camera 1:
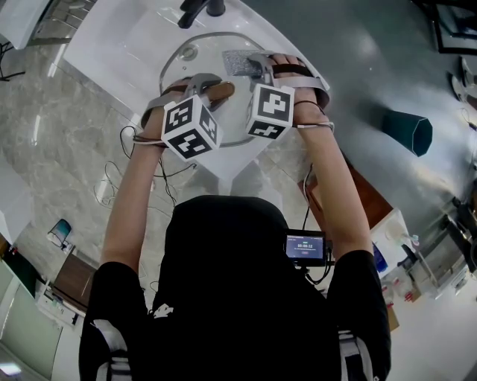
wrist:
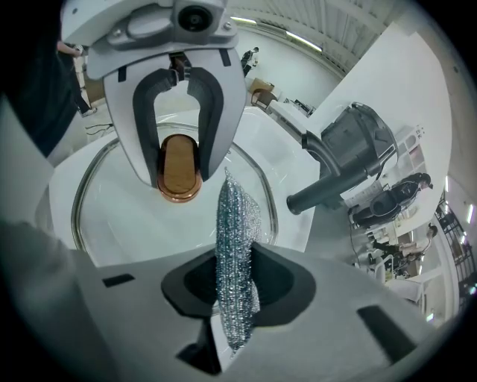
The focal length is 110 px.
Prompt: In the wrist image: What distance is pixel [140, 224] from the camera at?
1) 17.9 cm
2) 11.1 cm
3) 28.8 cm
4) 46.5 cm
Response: 2

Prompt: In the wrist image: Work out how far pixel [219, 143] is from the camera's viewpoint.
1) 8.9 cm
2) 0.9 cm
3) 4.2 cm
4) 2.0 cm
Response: 1

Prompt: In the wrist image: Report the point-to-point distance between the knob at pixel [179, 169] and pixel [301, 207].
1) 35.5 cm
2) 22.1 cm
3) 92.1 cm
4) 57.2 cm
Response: 2

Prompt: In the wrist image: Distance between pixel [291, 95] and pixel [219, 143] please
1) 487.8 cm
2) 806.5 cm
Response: 1

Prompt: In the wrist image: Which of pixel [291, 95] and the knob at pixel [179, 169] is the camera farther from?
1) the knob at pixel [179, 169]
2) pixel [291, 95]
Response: 2

